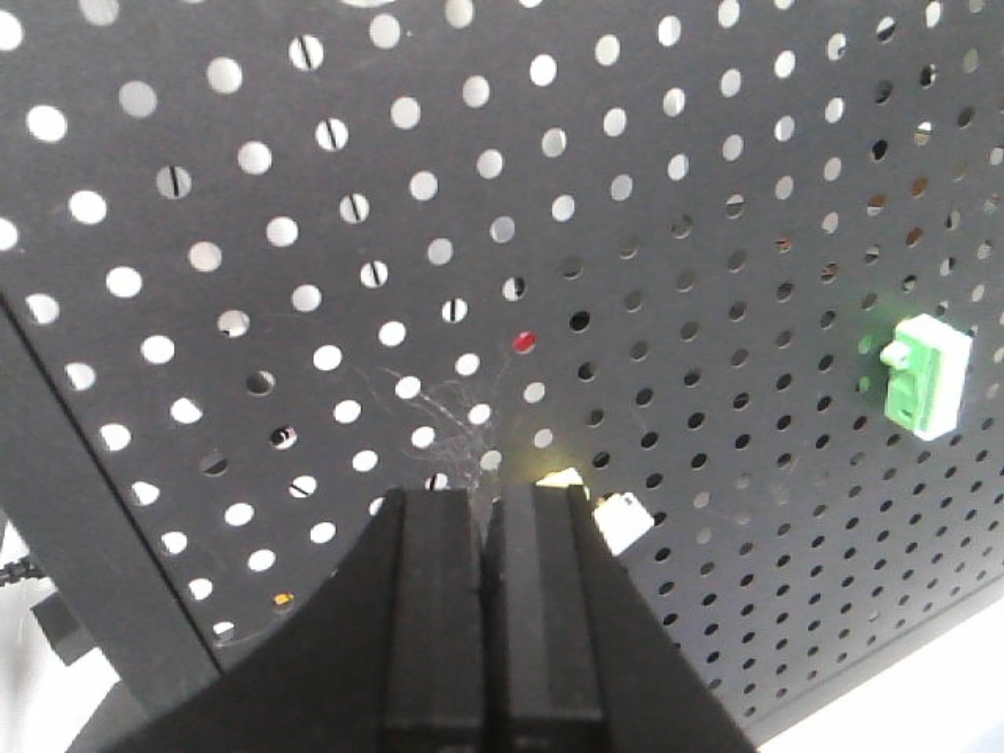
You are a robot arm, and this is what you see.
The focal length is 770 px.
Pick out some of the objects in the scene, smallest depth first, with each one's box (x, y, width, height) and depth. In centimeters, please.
black perforated panel: [0, 0, 1004, 725]; 21.4 cm
green plastic block: [880, 314, 93, 127]; 23.5 cm

